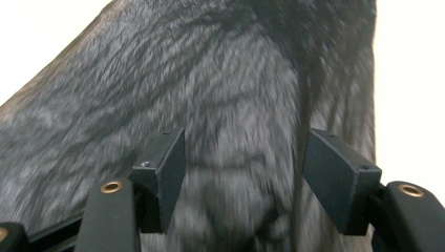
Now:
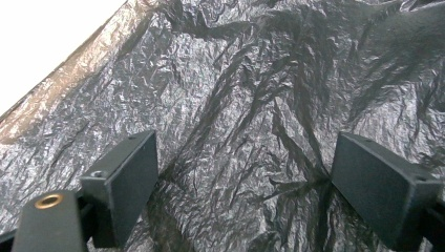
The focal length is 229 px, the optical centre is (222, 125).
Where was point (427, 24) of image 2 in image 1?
out of view
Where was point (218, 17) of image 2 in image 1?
out of view
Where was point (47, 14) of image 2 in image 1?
out of view
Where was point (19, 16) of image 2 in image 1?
out of view
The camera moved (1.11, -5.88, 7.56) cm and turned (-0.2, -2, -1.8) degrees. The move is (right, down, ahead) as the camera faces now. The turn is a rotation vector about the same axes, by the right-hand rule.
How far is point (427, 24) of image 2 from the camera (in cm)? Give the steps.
Same point in image 1: out of view, so can't triangulate
Depth by eye ≈ 15.3 cm
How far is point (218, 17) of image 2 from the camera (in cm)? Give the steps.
Same point in image 1: out of view, so can't triangulate
Depth by eye ≈ 15.5 cm
